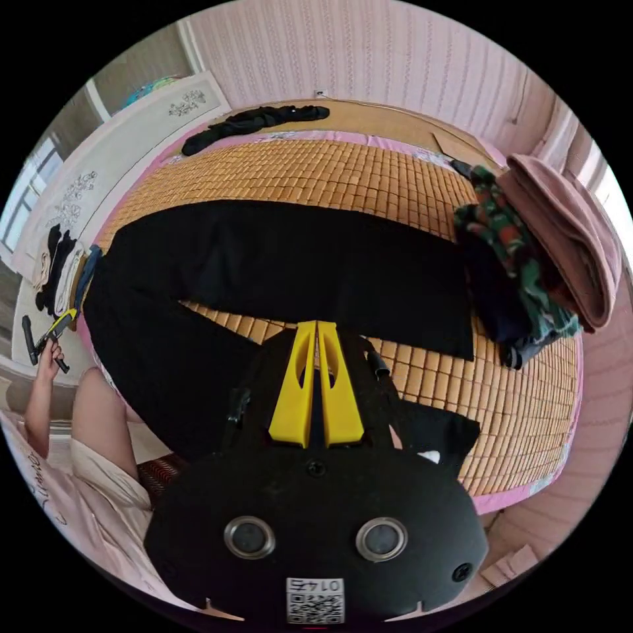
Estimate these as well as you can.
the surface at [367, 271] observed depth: 28.0 centimeters
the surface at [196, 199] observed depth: 39.4 centimeters
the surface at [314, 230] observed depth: 30.9 centimeters
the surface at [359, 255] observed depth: 28.9 centimeters
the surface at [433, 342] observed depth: 24.3 centimeters
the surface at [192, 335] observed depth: 27.1 centimeters
